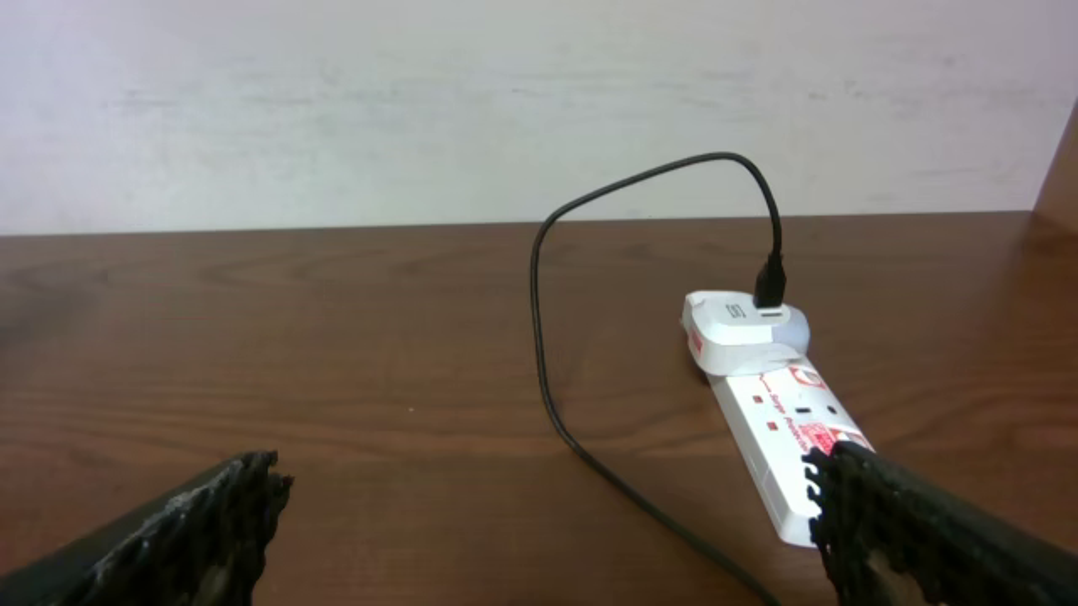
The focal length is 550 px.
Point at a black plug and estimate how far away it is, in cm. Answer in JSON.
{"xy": [768, 292], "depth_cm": 34.0}
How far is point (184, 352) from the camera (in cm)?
42.2
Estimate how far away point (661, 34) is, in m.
0.52
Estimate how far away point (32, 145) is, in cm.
57.7
